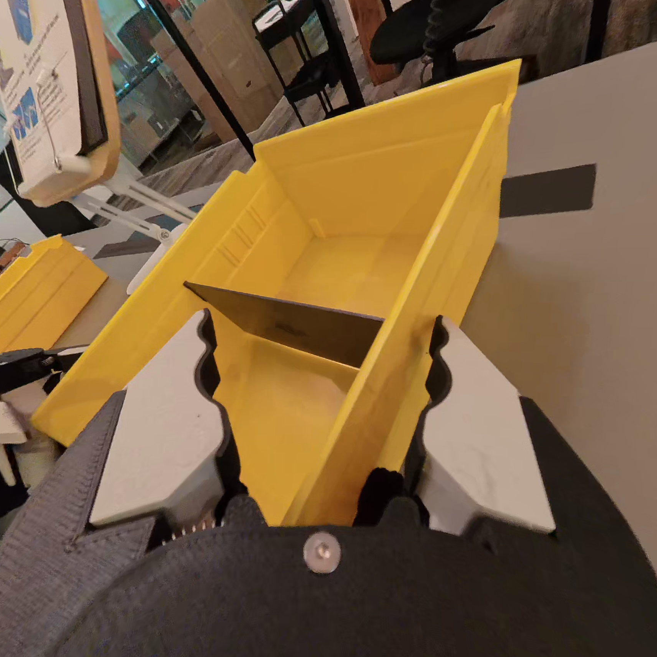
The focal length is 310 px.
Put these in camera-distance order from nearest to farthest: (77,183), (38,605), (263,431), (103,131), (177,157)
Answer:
(38,605) → (263,431) → (103,131) → (77,183) → (177,157)

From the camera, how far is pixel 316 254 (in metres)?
0.31

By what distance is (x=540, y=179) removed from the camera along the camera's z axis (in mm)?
247

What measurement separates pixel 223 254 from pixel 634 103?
0.34 metres

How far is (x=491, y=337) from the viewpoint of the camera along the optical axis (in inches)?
7.60

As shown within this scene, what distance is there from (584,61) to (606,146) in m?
1.66

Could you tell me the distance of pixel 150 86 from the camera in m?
4.39

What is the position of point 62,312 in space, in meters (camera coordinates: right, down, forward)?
(-0.512, -0.030, 0.580)

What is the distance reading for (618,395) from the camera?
150mm

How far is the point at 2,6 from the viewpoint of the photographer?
1.111 ft

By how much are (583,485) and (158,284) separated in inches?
9.99

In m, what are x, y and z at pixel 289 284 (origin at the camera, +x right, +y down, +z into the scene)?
(-0.039, -0.042, 0.303)

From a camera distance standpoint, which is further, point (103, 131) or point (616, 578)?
point (103, 131)

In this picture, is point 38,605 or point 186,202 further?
point 186,202

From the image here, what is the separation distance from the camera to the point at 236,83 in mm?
2953

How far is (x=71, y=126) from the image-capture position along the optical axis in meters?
0.29

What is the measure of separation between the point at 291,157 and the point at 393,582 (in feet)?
0.94

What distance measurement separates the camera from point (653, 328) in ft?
0.52

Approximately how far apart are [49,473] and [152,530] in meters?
0.03

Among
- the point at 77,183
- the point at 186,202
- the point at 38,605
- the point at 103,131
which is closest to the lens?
the point at 38,605

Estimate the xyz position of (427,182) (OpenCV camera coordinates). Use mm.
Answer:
(69, -102, 222)

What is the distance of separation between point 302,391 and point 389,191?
16.6 centimetres

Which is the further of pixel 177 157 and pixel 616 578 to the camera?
pixel 177 157
